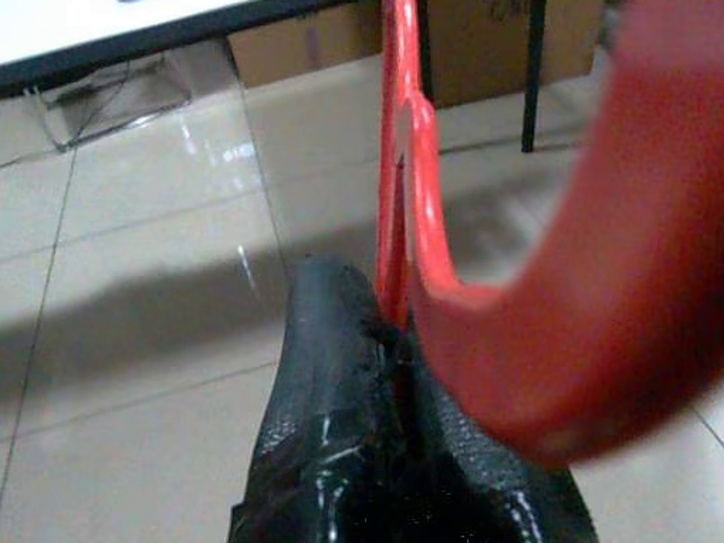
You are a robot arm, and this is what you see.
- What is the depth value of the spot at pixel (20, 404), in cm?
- 107.1 cm
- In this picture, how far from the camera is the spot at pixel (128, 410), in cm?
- 102.8 cm
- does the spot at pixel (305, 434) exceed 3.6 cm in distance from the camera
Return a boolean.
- True
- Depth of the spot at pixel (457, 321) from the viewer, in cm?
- 6.9 cm
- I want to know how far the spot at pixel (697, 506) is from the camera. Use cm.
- 80.3 cm
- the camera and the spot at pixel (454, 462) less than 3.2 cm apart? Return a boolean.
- False
